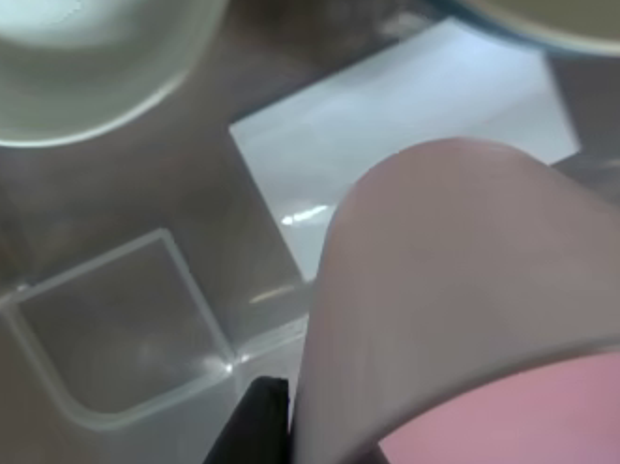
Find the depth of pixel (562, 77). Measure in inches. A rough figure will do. 10 inches
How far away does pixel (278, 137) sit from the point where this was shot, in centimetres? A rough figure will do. 24 centimetres
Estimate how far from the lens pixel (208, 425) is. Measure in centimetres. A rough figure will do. 27 centimetres
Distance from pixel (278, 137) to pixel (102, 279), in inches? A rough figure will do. 4 inches
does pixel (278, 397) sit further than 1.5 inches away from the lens yes
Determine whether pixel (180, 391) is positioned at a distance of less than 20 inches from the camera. yes
